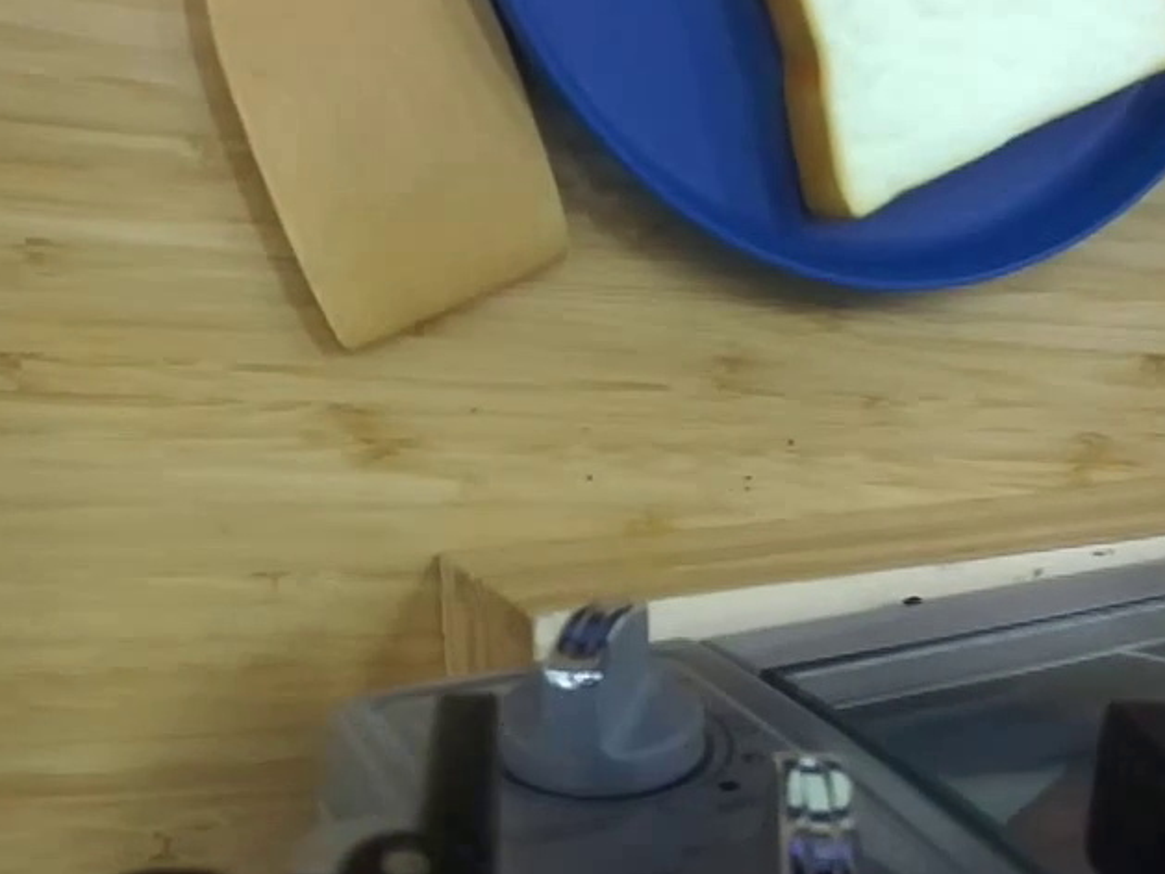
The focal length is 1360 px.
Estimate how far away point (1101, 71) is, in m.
0.338
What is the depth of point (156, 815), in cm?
32.0
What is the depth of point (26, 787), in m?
0.307
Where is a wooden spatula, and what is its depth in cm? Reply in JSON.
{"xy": [362, 39], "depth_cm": 28.7}
